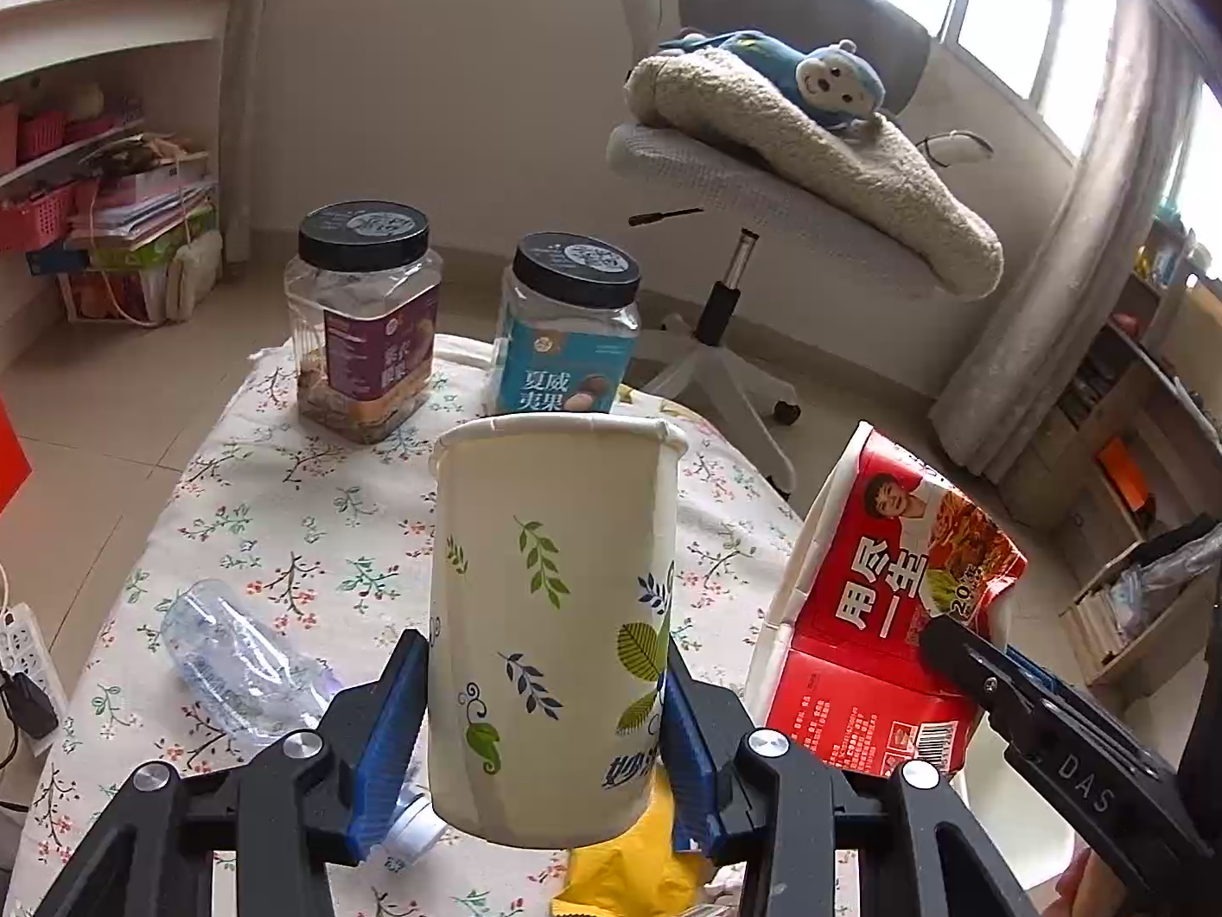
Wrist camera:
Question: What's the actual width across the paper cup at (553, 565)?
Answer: ~45 millimeters

